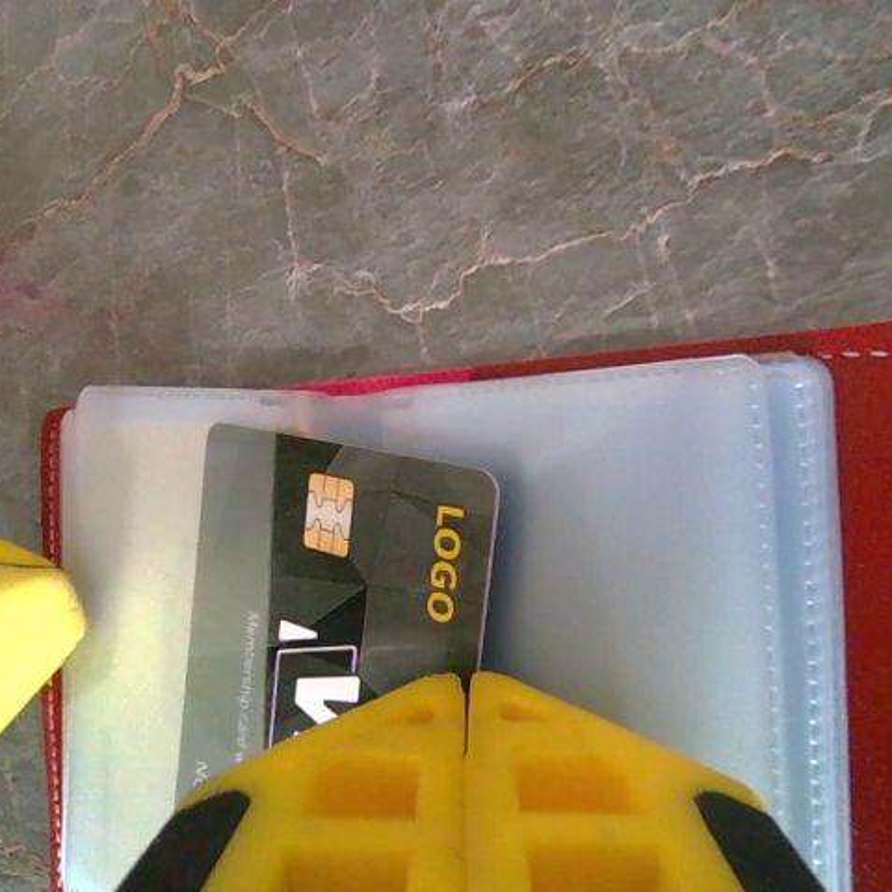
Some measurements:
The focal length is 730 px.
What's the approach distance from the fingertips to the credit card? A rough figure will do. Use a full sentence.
To be level with the credit card, the gripper must still advance 15 mm.
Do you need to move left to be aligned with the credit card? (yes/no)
yes
